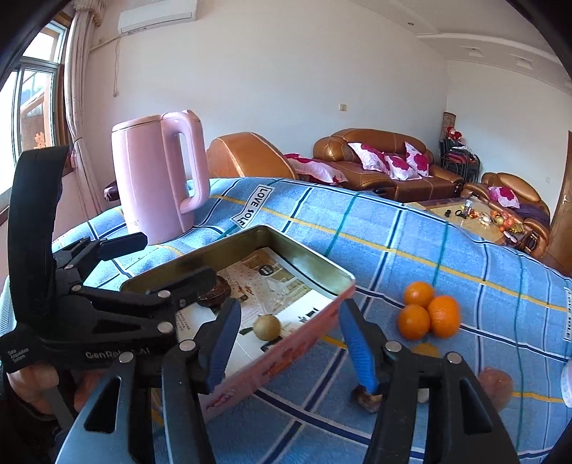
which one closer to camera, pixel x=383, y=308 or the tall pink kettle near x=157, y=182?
Closer: pixel x=383, y=308
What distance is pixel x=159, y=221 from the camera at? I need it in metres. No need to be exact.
It's about 0.32 m away.
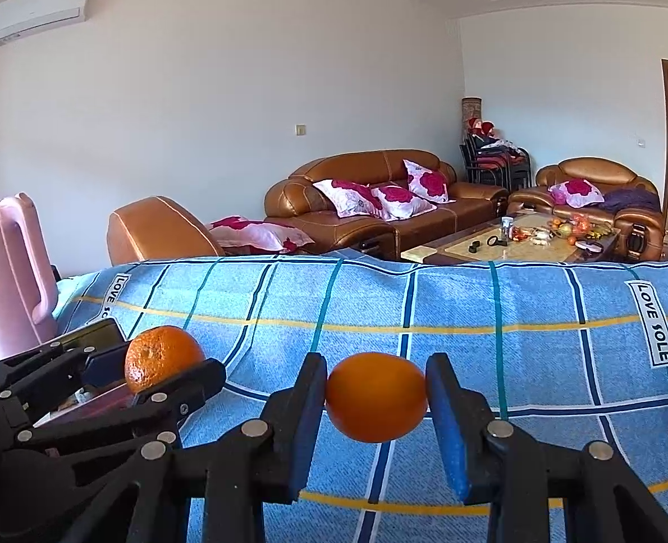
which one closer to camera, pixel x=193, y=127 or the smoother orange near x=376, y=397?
Closer: the smoother orange near x=376, y=397
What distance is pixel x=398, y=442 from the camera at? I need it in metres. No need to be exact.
It's about 0.20 m away.
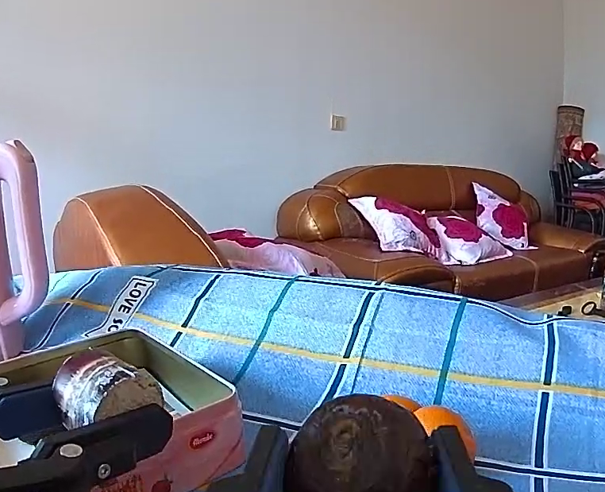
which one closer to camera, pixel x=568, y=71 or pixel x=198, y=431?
Closer: pixel x=198, y=431
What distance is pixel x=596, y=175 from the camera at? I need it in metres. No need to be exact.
It's about 3.32 m away.
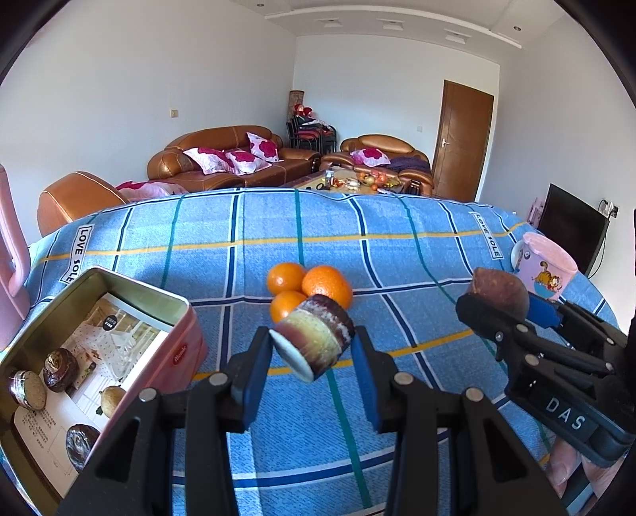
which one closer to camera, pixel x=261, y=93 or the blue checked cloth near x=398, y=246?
Closer: the blue checked cloth near x=398, y=246
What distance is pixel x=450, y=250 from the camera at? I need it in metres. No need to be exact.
It's about 0.30 m away.
